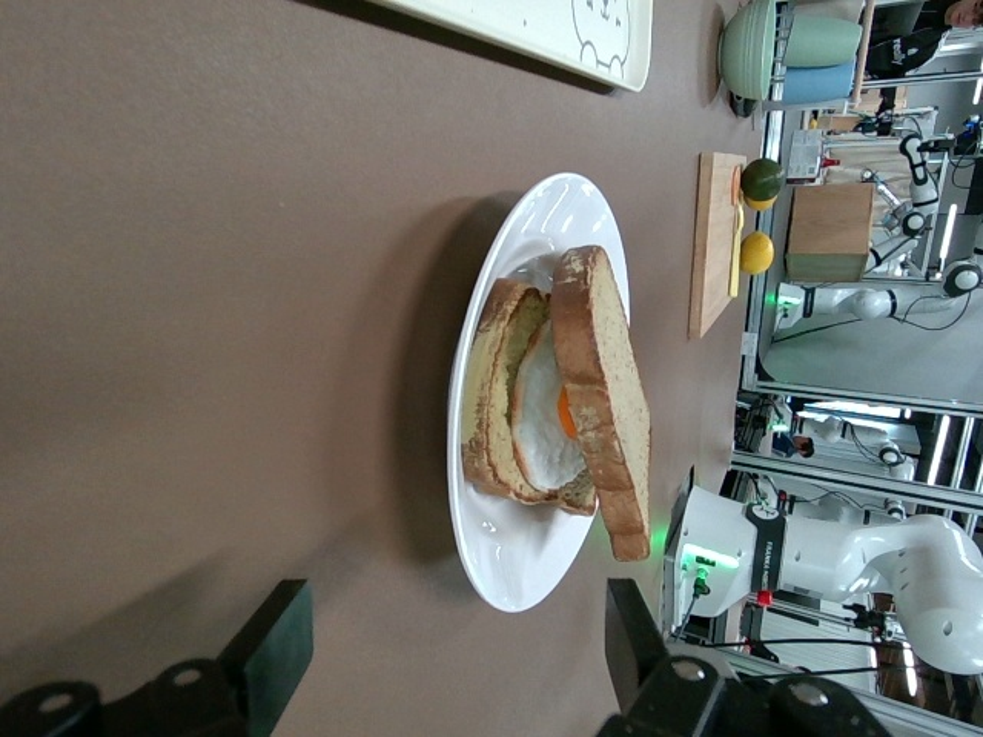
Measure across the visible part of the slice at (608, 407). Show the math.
Actual span ≈ 15.4 cm
Endpoints: (569, 251), (646, 556)
Apparent span = √((646 - 569)² + (556 - 251)²) = 315 px
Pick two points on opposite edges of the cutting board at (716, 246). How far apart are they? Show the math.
Actual span ≈ 23.2 cm
Endpoints: (711, 324), (723, 154)
Apparent span = √((723 - 711)² + (324 - 154)²) = 170 px
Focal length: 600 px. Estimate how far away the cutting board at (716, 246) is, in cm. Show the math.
Distance = focal length × actual span / apparent span = 600 × 23.2 / 170 = 81.9 cm
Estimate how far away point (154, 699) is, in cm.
10.3
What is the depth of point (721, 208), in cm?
82.0
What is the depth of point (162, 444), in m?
0.15
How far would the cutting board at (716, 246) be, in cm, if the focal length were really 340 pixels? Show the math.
Distance = focal length × actual span / apparent span = 340 × 23.2 / 170 = 46.4 cm
